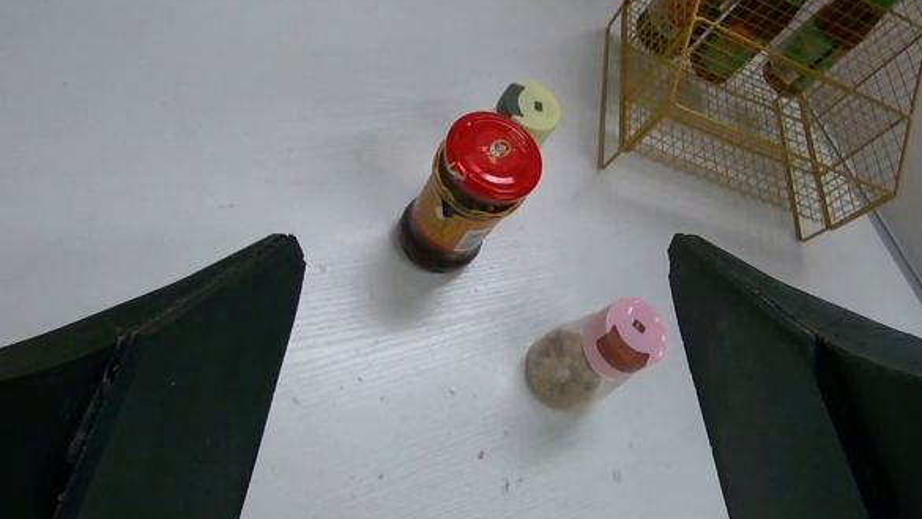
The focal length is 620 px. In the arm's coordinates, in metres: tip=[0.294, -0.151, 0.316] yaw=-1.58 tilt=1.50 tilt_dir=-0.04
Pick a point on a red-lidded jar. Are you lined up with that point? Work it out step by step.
Red-lidded jar: pixel (489, 163)
Where the gripper would land if lowered vertically: (315, 465)
Gap right in the picture ≈ 0.062 m
Gap up in the picture ≈ 0.154 m
Picture right, in the arm's axes = (cos(yaw), sin(yaw)) = (cos(-1.58), sin(-1.58)) = (-0.009, -1.000)
Picture up, in the arm's axes = (-sin(yaw), cos(yaw)) = (1.000, -0.009)
Move = gap right * picture right + gap up * picture up = 0.062 * (-0.009, -1.000) + 0.154 * (1.000, -0.009) = (0.153, -0.063) m
Target = tip + move = (0.294, -0.151) + (0.153, -0.063) = (0.447, -0.214) m
Distance to move = sqrt(0.153^2 + (-0.063)^2) = 0.165 m
Lined up (within 0.02 m)? 0.165 >= 0.02, so no
